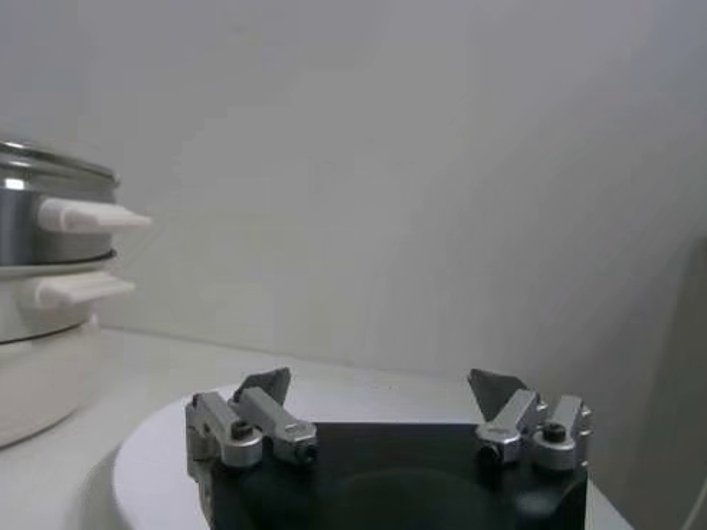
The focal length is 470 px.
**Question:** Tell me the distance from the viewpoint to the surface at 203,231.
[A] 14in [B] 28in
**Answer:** B

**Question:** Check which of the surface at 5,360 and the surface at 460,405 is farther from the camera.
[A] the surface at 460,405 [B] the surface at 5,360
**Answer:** A

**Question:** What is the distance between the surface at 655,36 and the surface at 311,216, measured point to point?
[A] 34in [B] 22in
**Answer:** B

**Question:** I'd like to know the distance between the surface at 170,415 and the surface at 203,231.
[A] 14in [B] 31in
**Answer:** A

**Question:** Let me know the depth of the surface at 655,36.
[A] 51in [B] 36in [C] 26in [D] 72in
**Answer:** C

